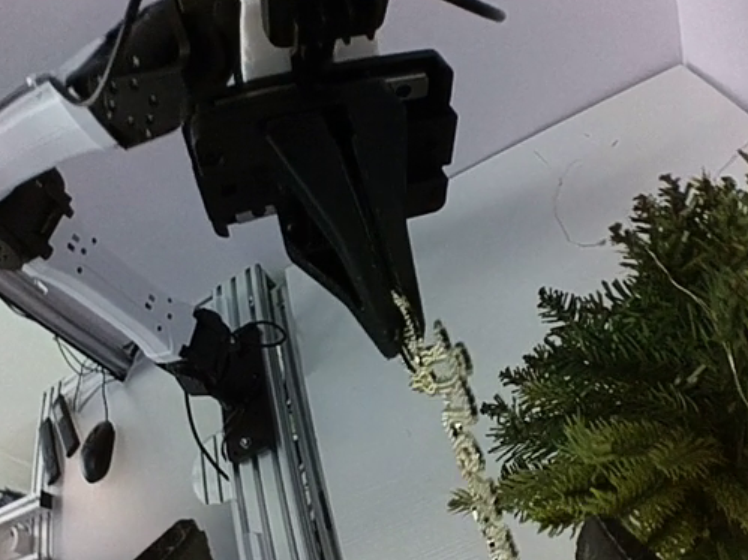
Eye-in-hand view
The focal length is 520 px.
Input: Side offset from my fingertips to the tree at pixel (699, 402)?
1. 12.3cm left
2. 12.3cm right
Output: 2
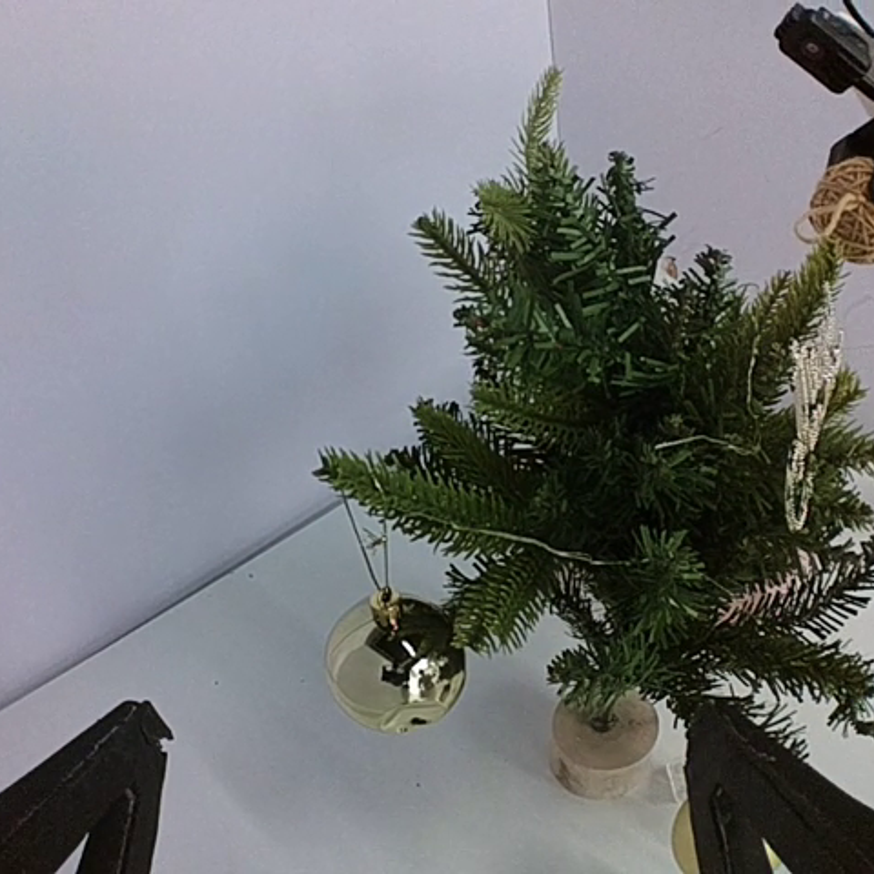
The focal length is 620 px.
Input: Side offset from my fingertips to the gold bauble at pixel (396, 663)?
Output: 1.3cm left
